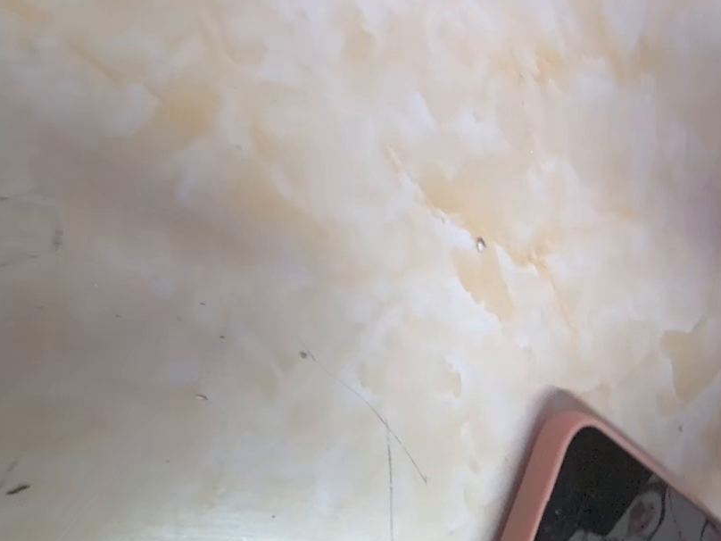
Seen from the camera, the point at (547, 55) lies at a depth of 19.9 cm.
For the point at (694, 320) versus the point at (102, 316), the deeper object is the point at (694, 320).
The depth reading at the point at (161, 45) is 13.1 cm.
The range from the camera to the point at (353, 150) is 15.8 cm.
